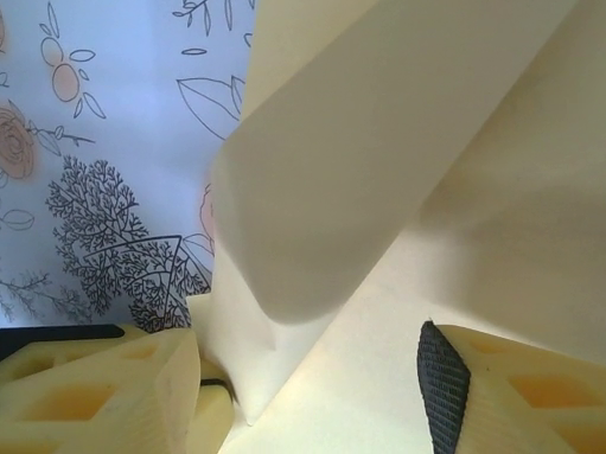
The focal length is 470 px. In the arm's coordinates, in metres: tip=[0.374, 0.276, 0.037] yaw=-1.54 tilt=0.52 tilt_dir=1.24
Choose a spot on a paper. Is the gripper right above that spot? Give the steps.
Paper: pixel (325, 171)
Going straight down, the gripper lands at: (339, 314)
Error right in the image ≈ -0.002 m
Error up in the image ≈ 0.033 m
Image right, in the arm's axes = (cos(yaw), sin(yaw)) = (cos(-1.54), sin(-1.54)) = (0.031, -1.000)
Image up, in the arm's axes = (-sin(yaw), cos(yaw)) = (1.000, 0.031)
Move = error right × image right + error up × image up = -0.002 × (0.031, -1.000) + 0.033 × (1.000, 0.031) = (0.033, 0.003) m
Goal = tip + move = (0.374, 0.276) + (0.033, 0.003) = (0.407, 0.279) m
Length of the move = √(0.033² + 0.003²) = 0.033 m
Lined up (within 0.02 m)? 0.033 ≥ 0.02, so no
